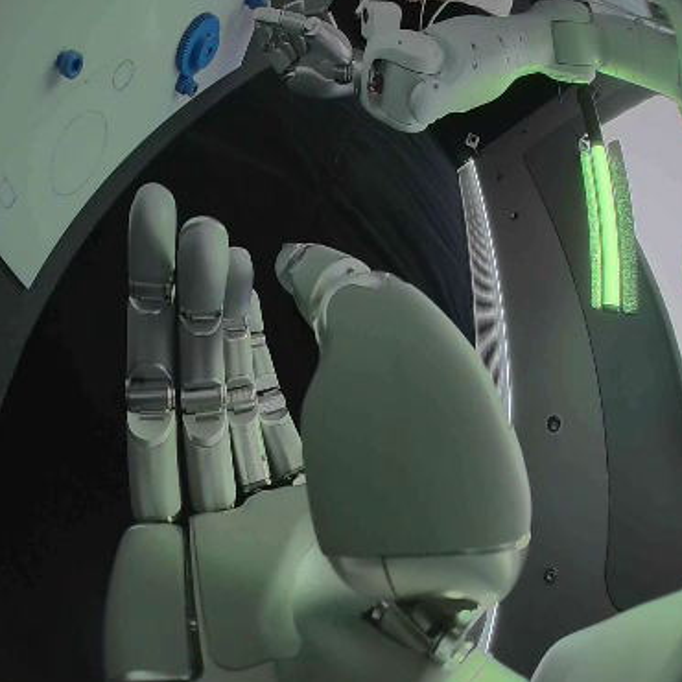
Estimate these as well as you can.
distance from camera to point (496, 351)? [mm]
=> 1352 mm
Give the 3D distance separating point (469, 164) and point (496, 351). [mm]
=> 1940 mm
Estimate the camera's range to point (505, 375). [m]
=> 1.304 m
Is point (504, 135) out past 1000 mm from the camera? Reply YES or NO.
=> YES
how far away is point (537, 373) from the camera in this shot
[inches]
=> 46.0 in
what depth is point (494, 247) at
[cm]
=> 171.5 cm
